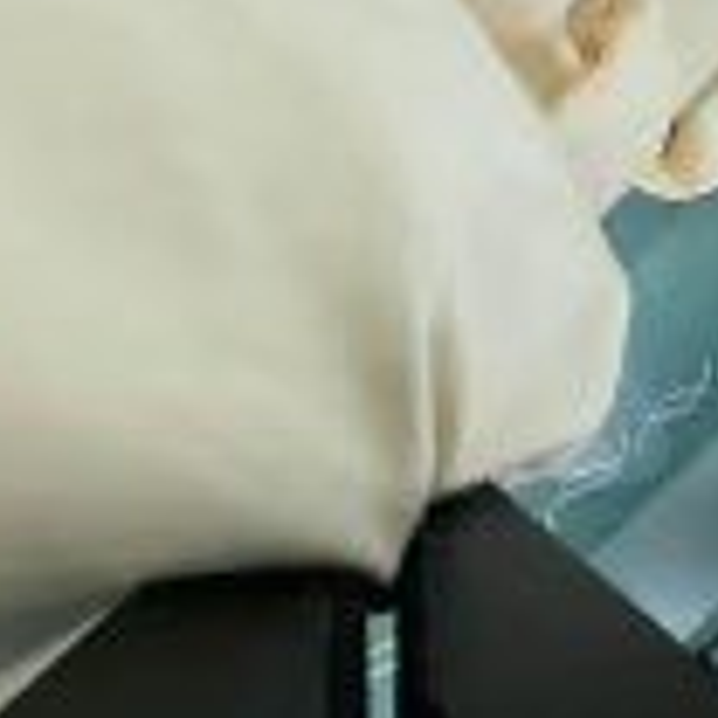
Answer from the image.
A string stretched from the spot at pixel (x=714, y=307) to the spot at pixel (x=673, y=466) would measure 1.6 inches.
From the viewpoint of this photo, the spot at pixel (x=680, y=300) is 15.3 inches away.
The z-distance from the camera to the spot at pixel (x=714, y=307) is 15.8 inches.
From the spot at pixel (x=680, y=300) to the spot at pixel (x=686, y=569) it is 2.8 inches.
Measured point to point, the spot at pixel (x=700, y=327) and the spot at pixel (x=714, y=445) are 1.3 inches apart.
